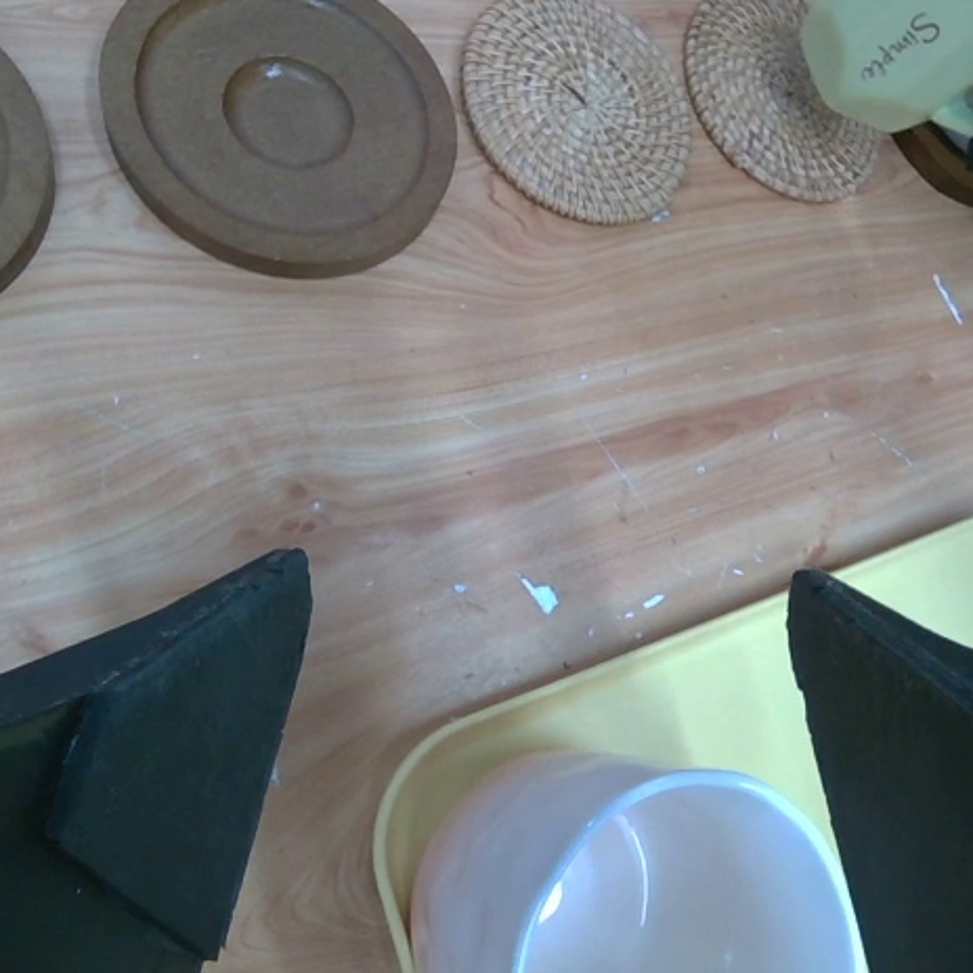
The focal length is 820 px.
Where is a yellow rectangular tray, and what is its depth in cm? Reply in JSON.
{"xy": [701, 699], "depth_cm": 28.2}
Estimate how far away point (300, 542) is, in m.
0.244
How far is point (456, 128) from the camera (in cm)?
28.3
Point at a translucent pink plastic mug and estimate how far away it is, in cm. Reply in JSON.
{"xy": [646, 848], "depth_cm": 24.5}
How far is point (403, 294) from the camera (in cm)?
27.3
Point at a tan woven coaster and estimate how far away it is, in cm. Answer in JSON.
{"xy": [575, 101], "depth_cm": 31.3}
